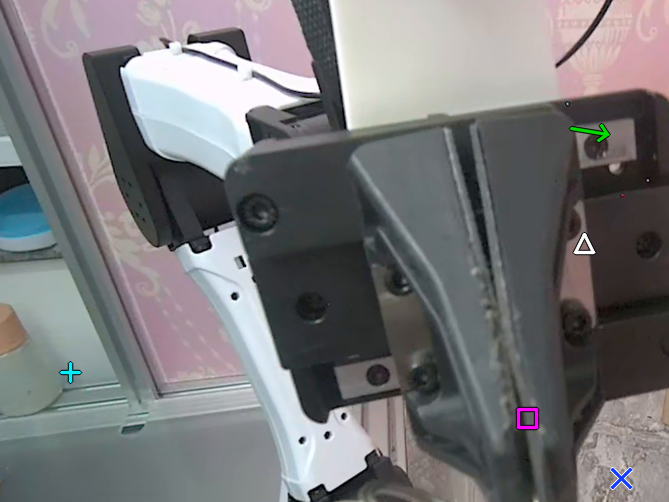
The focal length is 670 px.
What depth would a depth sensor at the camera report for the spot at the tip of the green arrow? 15.5 cm
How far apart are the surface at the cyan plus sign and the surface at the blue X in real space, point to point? 67.0 cm
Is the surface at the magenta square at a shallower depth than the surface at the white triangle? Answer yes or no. Yes
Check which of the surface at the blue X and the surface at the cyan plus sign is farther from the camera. The surface at the cyan plus sign
